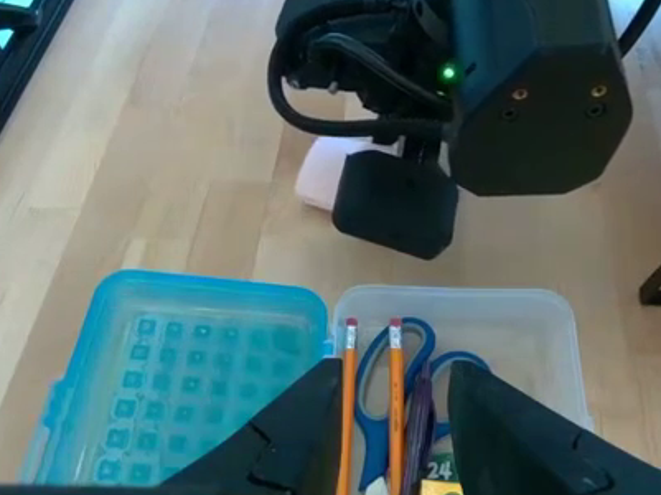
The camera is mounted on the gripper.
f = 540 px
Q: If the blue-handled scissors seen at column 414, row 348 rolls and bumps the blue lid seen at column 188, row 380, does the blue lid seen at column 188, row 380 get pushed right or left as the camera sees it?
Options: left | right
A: left
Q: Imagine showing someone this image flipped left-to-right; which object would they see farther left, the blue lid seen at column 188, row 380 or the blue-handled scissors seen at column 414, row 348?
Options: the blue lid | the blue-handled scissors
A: the blue-handled scissors
